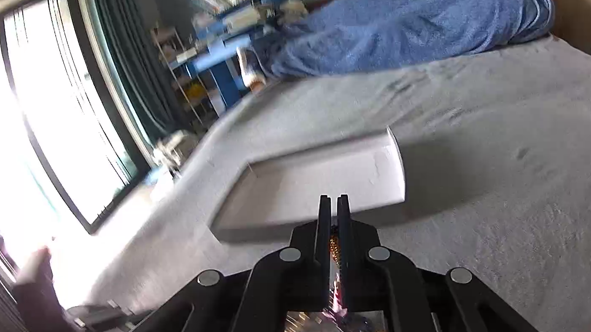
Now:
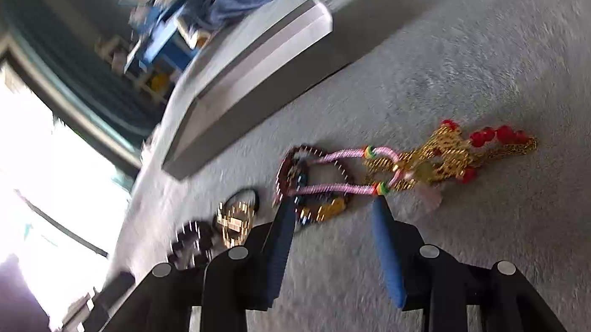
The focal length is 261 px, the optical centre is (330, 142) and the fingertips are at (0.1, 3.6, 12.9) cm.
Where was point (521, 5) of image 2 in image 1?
[542, 222]
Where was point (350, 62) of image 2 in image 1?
[406, 220]
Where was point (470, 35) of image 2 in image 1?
[497, 240]
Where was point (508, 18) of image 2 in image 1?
[528, 232]
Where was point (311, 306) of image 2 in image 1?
out of view
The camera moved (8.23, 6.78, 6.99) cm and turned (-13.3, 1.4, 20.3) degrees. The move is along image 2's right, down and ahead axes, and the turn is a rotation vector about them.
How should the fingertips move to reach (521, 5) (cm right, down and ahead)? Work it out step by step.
Match in image 1: (542, 222)
Lens distortion: too large to triangulate
Depth by eye: about 15.0 cm
Right of the camera: about 15.8 cm
Down from the camera: about -11.4 cm
Offset = (right, down, depth) - fingertips = (15.8, -11.4, 15.0) - (0.1, 3.6, 12.9) = (15.7, -15.0, 2.1) cm
Between the fingers? no
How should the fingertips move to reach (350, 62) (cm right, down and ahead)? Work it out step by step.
Match in image 1: (406, 220)
Lens distortion: too large to triangulate
Depth by eye: about 24.4 cm
Right of the camera: about 1.9 cm
Down from the camera: about -7.7 cm
Offset = (right, down, depth) - fingertips = (1.9, -7.7, 24.4) - (0.1, 3.6, 12.9) = (1.8, -11.3, 11.5) cm
Between the fingers? no
